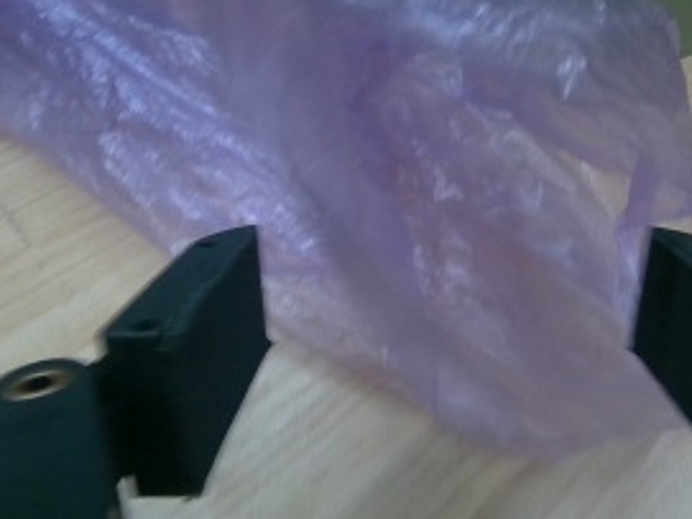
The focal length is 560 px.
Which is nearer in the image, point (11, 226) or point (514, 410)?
point (514, 410)

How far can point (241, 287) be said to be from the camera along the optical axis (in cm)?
9.1

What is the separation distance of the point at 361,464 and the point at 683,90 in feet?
0.639

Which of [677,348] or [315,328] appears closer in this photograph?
[677,348]

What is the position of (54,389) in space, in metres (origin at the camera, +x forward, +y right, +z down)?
(0.069, -0.034, 0.015)

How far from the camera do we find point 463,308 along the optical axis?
0.497 ft

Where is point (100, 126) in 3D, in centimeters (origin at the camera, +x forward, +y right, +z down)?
(20.5, -8.5, -4.7)

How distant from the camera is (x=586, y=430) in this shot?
0.137 meters

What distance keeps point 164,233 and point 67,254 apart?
0.105 ft

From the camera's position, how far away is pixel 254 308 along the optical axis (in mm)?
96

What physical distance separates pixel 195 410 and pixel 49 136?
169 millimetres

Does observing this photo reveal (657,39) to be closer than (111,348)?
No

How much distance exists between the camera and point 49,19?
8.78 inches

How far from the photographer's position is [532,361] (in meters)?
0.139

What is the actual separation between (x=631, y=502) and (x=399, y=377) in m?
0.064

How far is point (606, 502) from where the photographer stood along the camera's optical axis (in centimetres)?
12.7

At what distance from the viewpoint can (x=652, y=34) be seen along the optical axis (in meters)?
0.221

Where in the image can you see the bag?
[443, 180]
